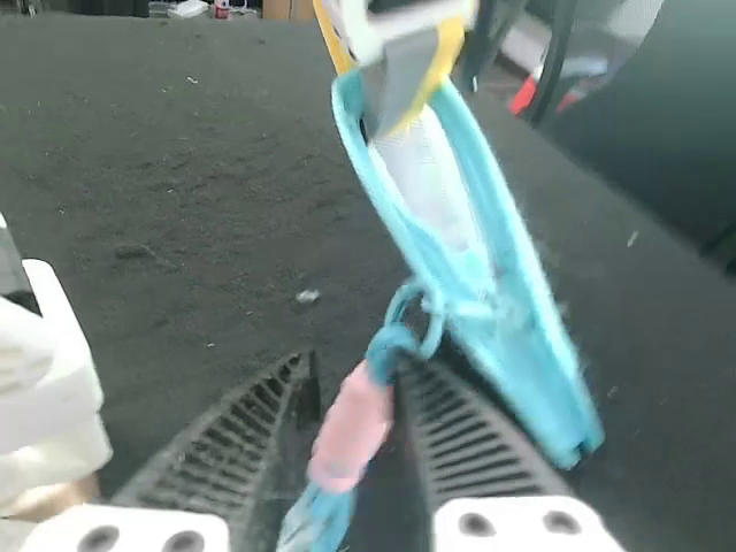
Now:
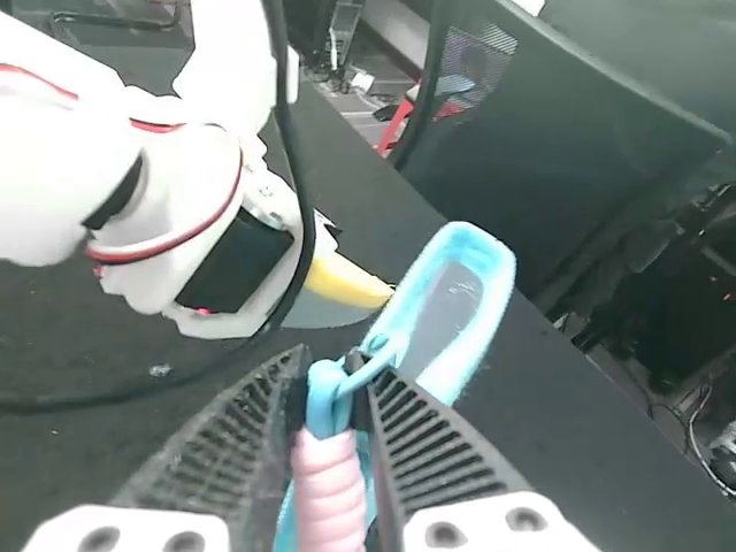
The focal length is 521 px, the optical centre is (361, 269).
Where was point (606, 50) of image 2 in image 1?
out of view
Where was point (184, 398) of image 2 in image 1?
[332, 325]
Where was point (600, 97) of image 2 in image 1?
out of view
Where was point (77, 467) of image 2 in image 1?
[228, 379]
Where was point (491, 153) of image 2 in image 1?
[648, 115]
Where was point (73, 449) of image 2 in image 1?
[223, 361]
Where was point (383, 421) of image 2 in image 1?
on the gripper
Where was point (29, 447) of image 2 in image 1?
[181, 356]
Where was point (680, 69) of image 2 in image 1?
out of view
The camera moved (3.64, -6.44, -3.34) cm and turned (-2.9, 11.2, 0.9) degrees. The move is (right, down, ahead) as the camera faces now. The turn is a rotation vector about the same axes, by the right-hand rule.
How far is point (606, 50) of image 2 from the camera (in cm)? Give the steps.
Match in image 1: out of view, so can't triangulate
Depth ~ 66.7 cm
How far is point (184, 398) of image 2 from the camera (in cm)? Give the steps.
Match in image 1: (332, 325)
Lens distortion: small
Corrected for the turn = (332, 325) rotated by (2.9, -11.2, -0.9) degrees = (228, 301)
Parallax in y = 301 - 398 = -97 px
Pixels from centre = 301 - 269 = 32 px
Depth = (focal length * move down - pixels from centre * move ahead) / parallax = (521 * (-6.44) - 32 * (-3.34)) / (-97) = (-3355.24 - (-106.88)) / (-97) = -3248.36 / (-97) = 33.5 cm
